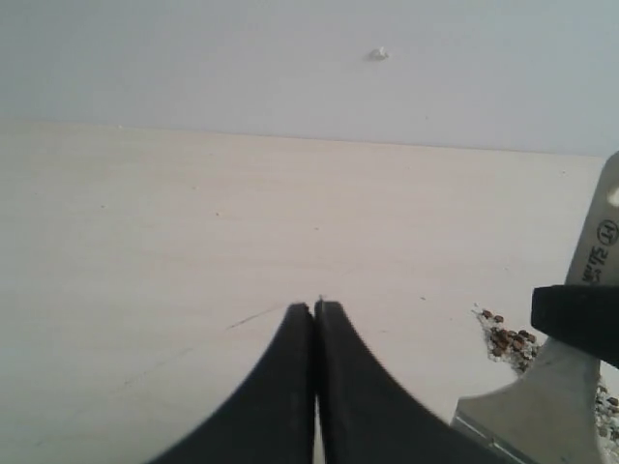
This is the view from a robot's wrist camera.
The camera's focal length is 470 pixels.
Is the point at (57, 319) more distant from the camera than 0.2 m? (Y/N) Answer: Y
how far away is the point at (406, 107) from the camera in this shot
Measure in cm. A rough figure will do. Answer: Around 65 cm.
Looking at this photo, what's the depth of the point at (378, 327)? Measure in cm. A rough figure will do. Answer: I'd say 38 cm.
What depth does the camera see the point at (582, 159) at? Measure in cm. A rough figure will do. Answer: 70 cm, roughly.
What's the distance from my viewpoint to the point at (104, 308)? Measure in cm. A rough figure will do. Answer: 37 cm.
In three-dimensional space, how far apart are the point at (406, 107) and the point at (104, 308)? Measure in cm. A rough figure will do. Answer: I'd say 46 cm.
